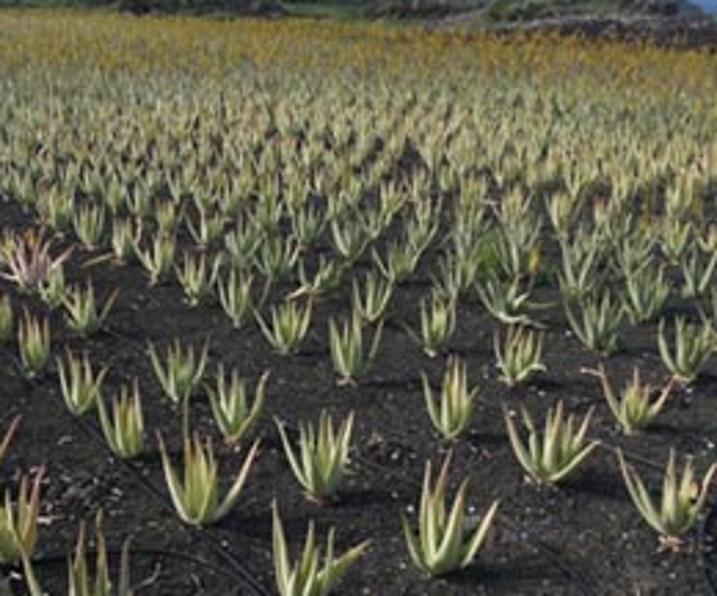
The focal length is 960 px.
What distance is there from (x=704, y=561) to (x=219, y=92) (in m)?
11.7

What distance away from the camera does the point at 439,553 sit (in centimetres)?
353

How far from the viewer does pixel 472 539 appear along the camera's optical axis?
12.1ft

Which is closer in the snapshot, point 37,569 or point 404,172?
point 37,569

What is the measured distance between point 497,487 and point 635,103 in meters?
11.2

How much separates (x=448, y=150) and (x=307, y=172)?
178 cm

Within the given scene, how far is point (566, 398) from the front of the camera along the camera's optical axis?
17.3 feet

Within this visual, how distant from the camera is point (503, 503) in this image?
13.7 ft

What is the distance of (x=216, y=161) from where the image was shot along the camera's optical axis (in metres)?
10.6

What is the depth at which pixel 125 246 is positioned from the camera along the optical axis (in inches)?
278

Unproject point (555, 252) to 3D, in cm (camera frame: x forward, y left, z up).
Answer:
(796, -156, 39)

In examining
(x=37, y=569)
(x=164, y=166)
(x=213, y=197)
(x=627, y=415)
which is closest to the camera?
(x=37, y=569)

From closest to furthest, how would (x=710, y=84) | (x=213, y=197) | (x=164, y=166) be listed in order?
(x=213, y=197) < (x=164, y=166) < (x=710, y=84)

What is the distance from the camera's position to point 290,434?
467 centimetres

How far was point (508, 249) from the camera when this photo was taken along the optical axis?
23.0ft

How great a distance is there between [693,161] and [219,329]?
269 inches

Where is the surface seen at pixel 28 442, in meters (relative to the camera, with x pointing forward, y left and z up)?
(4.40, 1.54, -0.67)

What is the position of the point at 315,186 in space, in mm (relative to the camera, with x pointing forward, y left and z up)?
(9299, 433, 1098)

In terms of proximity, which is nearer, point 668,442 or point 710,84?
point 668,442

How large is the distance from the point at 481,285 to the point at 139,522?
3603 millimetres

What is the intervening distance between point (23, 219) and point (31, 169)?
85 centimetres

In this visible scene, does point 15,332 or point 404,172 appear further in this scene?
point 404,172

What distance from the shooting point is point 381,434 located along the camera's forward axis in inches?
186
